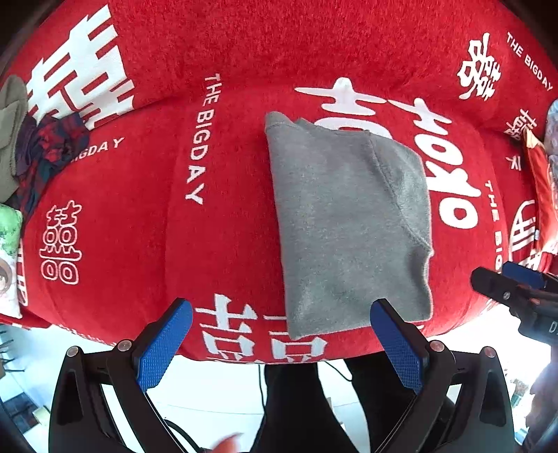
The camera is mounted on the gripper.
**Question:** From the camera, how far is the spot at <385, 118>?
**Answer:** Roughly 13.3 in from the viewpoint.

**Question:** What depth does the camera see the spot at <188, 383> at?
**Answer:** The camera is 30.5 in from the spot at <188, 383>.

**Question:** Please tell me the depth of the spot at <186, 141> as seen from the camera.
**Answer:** Maybe 13.7 in.

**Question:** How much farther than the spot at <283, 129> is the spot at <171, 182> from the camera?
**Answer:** by 2.4 in

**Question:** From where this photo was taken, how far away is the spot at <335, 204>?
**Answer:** About 10.1 in from the camera.

